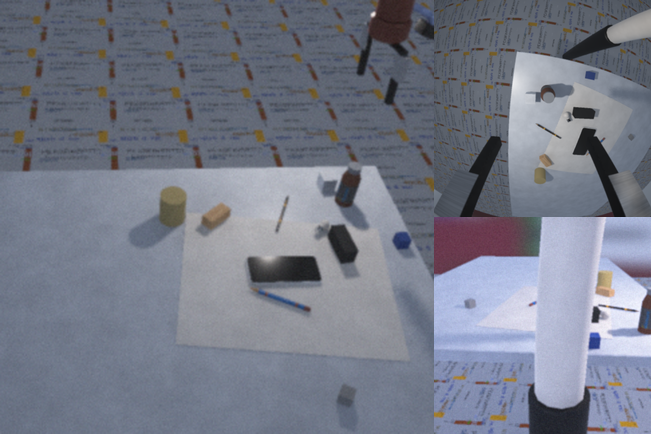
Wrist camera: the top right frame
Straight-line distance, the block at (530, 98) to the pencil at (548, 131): 15.5 centimetres.
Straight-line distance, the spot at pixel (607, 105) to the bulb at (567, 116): 18.6 centimetres.
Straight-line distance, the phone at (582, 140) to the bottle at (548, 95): 28.5 centimetres.
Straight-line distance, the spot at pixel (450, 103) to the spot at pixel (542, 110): 157.1 centimetres.
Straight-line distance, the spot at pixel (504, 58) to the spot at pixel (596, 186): 145.4 centimetres.
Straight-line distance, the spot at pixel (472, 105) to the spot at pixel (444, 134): 94.1 centimetres.
